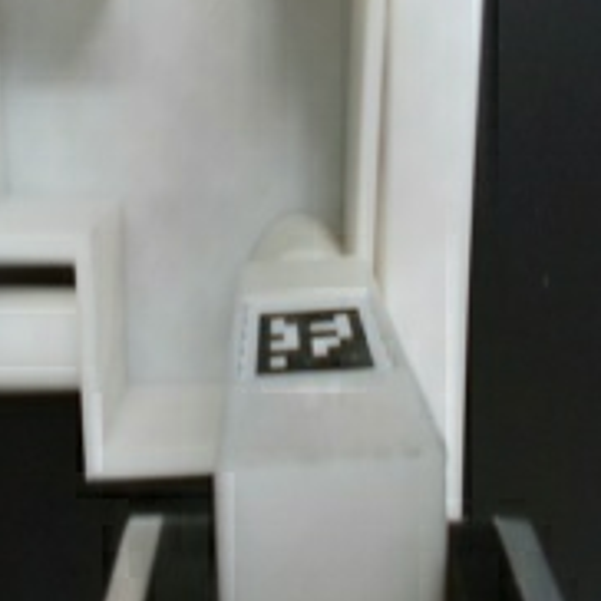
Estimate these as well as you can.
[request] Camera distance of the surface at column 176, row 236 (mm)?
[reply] 150 mm
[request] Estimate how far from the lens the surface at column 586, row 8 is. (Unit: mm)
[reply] 148 mm
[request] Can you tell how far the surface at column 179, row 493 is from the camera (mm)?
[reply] 161 mm
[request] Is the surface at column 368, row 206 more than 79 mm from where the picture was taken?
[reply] yes
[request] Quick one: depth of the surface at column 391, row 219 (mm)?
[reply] 125 mm
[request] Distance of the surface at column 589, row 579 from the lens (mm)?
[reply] 179 mm
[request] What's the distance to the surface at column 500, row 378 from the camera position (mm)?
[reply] 165 mm
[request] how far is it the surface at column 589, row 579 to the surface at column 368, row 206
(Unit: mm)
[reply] 116 mm
